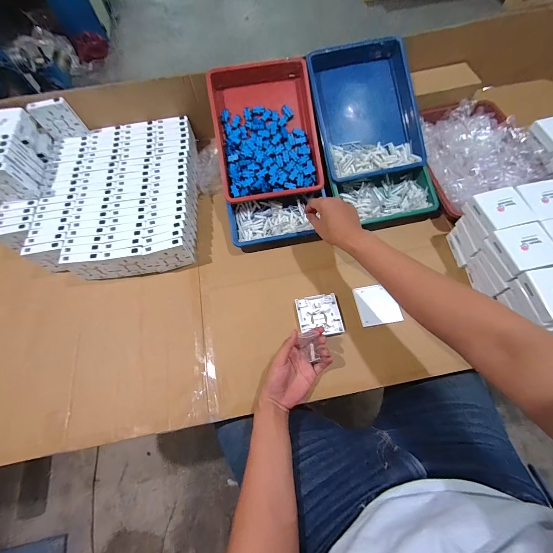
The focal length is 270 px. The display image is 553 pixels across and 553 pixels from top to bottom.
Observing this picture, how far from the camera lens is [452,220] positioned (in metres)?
0.623

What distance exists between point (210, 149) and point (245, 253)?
32.6 centimetres

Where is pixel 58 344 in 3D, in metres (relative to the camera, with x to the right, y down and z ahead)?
(-0.477, 0.149, 0.580)

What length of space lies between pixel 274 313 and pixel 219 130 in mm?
452

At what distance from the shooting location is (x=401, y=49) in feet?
2.066

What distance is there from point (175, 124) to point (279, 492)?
32.90 inches

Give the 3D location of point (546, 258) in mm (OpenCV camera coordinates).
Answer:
(477, -32, 469)

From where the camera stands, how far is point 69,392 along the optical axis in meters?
0.536

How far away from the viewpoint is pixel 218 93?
0.662m

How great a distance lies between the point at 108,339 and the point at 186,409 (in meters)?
0.238

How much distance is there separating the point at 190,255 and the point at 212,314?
0.148 metres

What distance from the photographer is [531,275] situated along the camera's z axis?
45.7 cm

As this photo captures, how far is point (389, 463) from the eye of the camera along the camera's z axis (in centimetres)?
38.7

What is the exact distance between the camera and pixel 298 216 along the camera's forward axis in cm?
64.8

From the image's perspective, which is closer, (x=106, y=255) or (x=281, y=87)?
(x=106, y=255)

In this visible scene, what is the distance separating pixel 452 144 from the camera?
0.667m

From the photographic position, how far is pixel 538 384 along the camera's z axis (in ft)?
0.922

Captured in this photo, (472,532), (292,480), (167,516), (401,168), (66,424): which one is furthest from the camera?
(167,516)

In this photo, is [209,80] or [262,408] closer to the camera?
[262,408]

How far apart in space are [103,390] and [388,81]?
3.159ft

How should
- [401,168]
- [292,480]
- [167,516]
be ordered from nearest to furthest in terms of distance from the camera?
[292,480] → [401,168] → [167,516]

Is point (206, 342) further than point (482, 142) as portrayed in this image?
No

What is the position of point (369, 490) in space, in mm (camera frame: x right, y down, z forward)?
(132, 302, 375)
